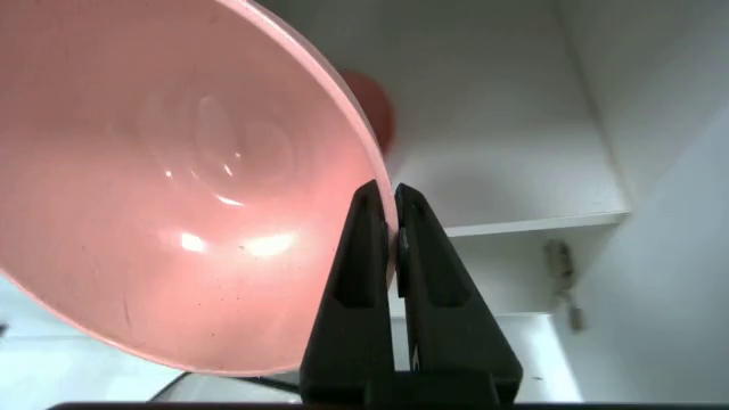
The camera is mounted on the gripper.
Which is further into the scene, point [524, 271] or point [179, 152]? point [524, 271]
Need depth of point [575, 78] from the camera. 28.4 cm
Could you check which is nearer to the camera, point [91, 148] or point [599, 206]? point [91, 148]
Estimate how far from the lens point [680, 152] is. 17.2 cm
